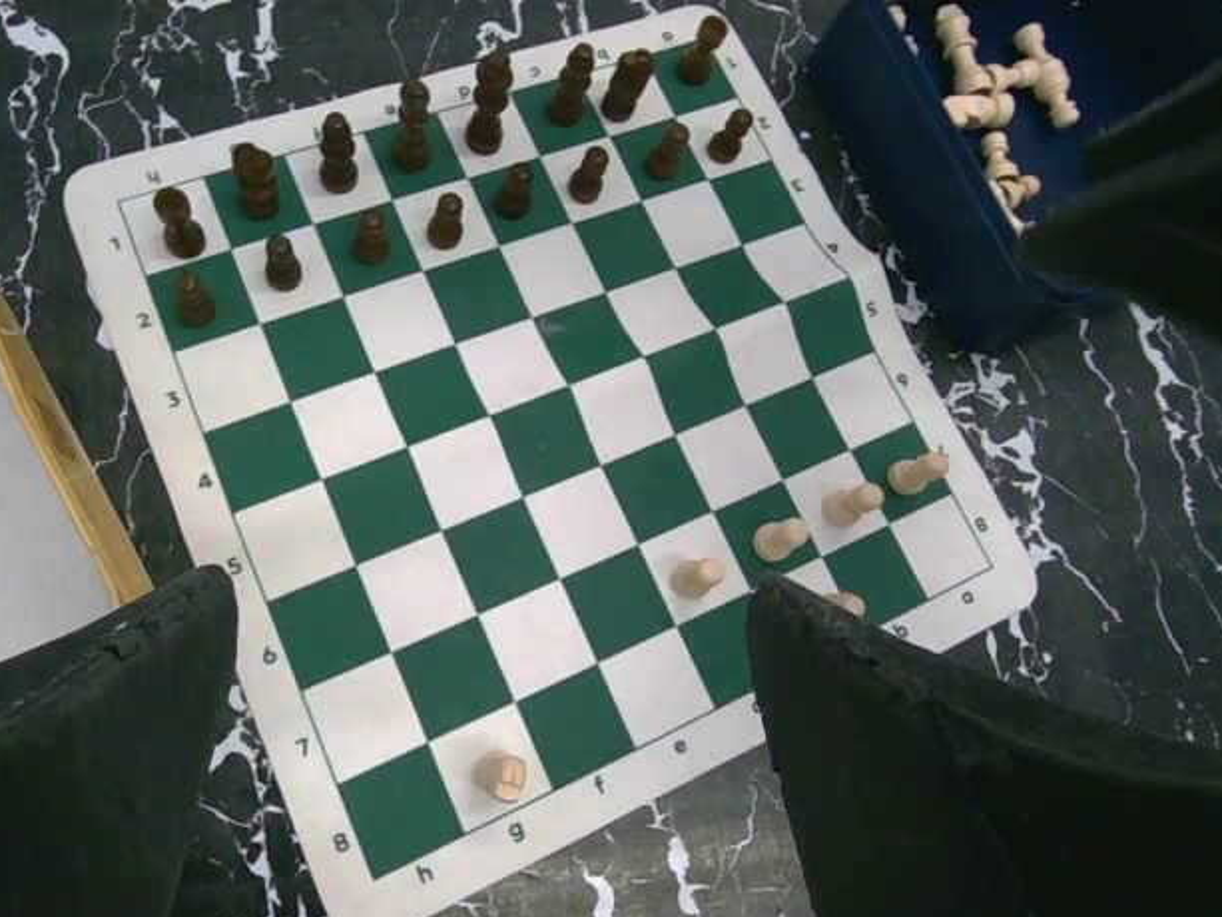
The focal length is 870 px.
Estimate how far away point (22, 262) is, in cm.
35.5
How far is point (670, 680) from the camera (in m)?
0.350
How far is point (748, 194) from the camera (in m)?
0.415
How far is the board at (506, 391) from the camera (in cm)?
38.2
